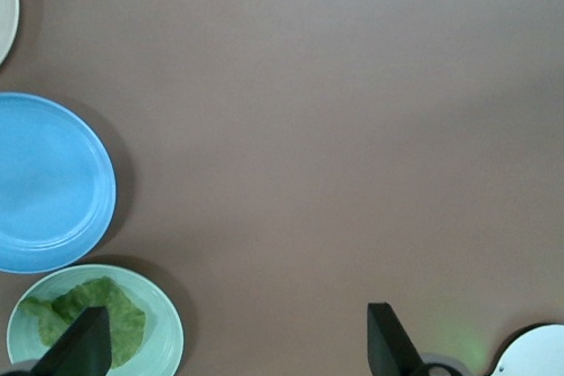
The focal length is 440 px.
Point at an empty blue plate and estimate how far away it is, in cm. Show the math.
Location: (17, 184)
Endpoints: (4, 272), (44, 98)
Size in the image = sqrt((44 - 4)^2 + (272 - 98)^2) = 179 px
Real size ≈ 19.7 cm
Depth = focal length * real size / size in the image = 440 * 19.7 / 179 = 48.4 cm
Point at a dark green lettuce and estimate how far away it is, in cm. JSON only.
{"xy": [127, 324], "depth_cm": 51.5}
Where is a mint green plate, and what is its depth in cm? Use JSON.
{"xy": [159, 353], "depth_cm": 53.2}
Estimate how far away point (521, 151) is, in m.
0.528
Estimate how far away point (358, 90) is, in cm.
49.4
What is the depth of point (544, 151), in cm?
53.1
